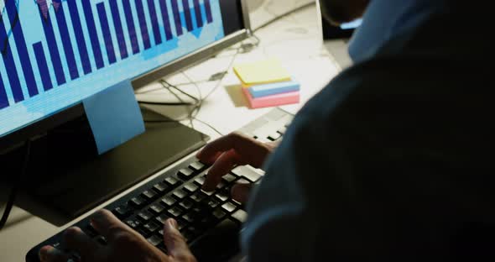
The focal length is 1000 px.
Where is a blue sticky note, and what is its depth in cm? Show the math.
Location: (114, 116)
Edge pixels: (107, 150), (120, 82)
Span in the image = sqrt((120 - 107)**2 + (150 - 82)**2) = 69 px
True span ~ 8.2 cm
Distance = focal length * true span / span in the image = 1000 * 8.2 / 69 = 118.8 cm
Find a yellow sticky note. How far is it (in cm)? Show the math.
Location: (262, 72)
Edge pixels: (236, 74), (288, 71)
Span in the image = sqrt((288 - 236)**2 + (74 - 71)**2) = 52 px
True span ~ 7.0 cm
Distance = focal length * true span / span in the image = 1000 * 7.0 / 52 = 134.6 cm
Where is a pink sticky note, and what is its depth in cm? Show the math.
Location: (272, 99)
Edge pixels: (247, 100), (299, 98)
Span in the image = sqrt((299 - 247)**2 + (100 - 98)**2) = 52 px
True span ~ 6.7 cm
Distance = focal length * true span / span in the image = 1000 * 6.7 / 52 = 128.8 cm
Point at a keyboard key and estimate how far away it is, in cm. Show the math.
Location: (247, 173)
Edge pixels: (233, 169), (260, 177)
Span in the image = sqrt((260 - 233)**2 + (177 - 169)**2) = 28 px
True span ~ 3.1 cm
Distance = focal length * true span / span in the image = 1000 * 3.1 / 28 = 110.7 cm
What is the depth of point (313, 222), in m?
0.78
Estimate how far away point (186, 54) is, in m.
1.25
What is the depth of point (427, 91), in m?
0.76
